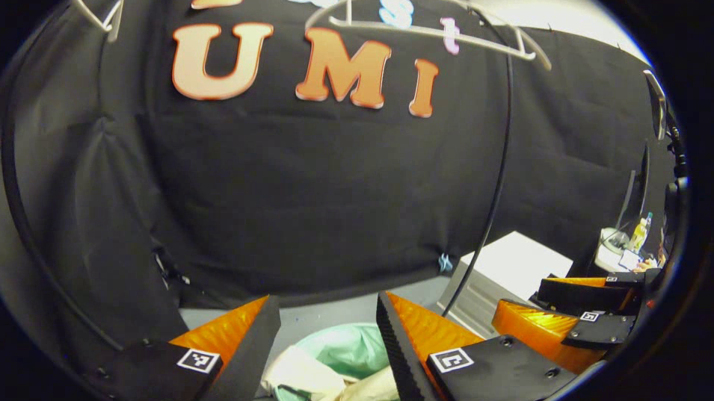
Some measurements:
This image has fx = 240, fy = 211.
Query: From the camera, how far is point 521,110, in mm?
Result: 825 mm
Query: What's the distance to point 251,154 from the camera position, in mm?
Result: 701 mm
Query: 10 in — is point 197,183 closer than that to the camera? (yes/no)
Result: no
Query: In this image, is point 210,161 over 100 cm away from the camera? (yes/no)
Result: no
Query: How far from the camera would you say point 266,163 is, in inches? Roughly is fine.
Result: 29 in
